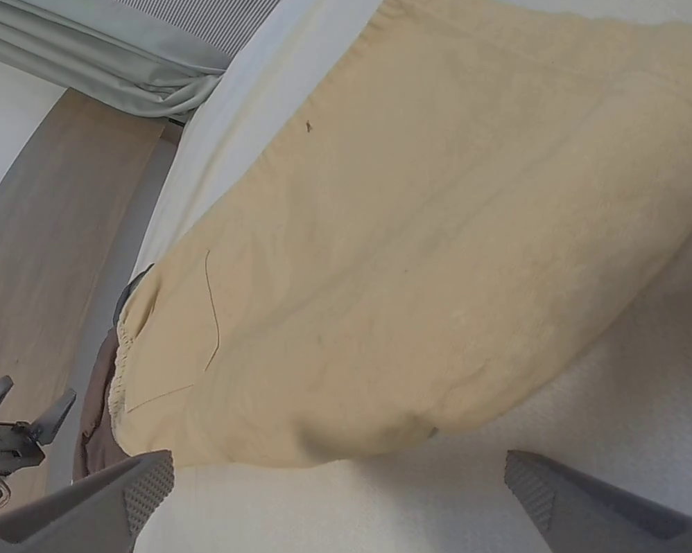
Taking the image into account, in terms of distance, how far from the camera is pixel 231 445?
0.169 meters

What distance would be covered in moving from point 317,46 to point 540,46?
30.9 centimetres

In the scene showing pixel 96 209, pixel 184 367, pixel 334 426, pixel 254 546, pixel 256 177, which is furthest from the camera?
pixel 96 209

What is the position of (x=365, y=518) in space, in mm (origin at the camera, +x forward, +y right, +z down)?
(119, 8, 90)

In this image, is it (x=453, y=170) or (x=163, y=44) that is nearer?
(x=453, y=170)

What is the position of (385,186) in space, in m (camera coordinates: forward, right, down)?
(0.167, 0.019, -0.042)

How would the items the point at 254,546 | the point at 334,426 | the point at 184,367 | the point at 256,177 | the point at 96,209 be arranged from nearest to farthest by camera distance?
1. the point at 334,426
2. the point at 254,546
3. the point at 184,367
4. the point at 256,177
5. the point at 96,209

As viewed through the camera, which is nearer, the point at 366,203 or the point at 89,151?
the point at 366,203

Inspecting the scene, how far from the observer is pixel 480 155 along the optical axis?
12.2 centimetres

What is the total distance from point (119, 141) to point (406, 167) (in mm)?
1237

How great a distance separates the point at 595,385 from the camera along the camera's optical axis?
3.14 inches

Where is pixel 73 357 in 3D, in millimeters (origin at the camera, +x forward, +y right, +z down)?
(766, -693, 207)

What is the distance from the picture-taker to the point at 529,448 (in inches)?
3.46

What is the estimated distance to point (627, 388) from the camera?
7.3cm

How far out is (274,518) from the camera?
15.8cm

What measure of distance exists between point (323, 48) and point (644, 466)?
404 millimetres

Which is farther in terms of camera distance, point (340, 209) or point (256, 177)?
point (256, 177)

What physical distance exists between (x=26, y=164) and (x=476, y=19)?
4.028 ft

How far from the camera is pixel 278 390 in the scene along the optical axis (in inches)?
5.30

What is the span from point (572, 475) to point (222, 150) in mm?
554

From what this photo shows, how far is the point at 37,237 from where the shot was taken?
2.593 ft

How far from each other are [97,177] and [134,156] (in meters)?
0.152

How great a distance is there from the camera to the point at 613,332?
80mm
